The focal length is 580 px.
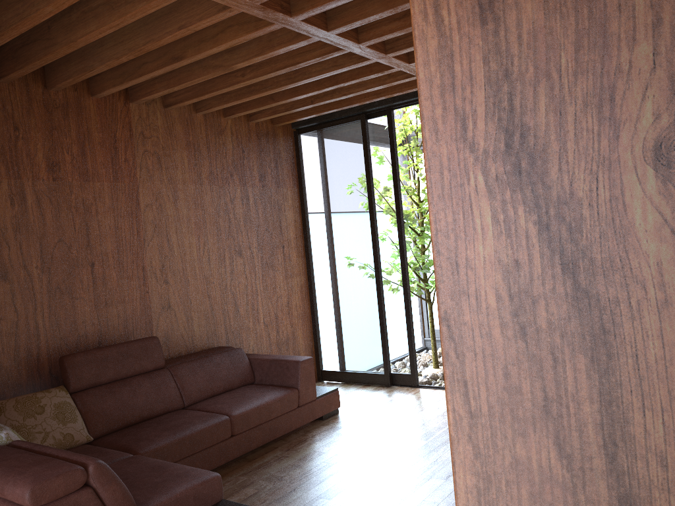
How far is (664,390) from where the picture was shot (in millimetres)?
246

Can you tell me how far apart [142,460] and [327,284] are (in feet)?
8.77

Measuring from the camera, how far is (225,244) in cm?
450

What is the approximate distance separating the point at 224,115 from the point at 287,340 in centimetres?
192

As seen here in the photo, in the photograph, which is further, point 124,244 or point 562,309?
point 124,244

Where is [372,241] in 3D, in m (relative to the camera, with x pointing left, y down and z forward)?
(-0.21, -0.12, 4.85)

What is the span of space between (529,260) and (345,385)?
4.91 m

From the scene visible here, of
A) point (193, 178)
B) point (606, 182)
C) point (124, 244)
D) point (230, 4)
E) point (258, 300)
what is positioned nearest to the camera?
point (606, 182)

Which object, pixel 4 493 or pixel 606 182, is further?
pixel 4 493

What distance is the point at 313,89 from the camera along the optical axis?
4051mm

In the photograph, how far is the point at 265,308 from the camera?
190 inches

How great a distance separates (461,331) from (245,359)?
13.1ft

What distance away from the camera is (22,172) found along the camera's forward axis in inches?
129

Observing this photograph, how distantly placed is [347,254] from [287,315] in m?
0.73

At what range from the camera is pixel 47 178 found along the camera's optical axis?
3.40 m

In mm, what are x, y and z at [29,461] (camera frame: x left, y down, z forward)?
(1135, 734, 2089)

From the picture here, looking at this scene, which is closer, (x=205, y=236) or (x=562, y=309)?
(x=562, y=309)

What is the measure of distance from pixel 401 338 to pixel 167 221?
208 centimetres

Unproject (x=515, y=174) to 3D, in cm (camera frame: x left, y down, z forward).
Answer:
(-8, -4, 28)

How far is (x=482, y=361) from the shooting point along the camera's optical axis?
29 centimetres

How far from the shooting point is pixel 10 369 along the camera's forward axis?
3.17m

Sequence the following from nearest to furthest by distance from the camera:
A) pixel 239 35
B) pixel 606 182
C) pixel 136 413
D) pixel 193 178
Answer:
pixel 606 182 → pixel 239 35 → pixel 136 413 → pixel 193 178

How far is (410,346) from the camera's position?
477cm
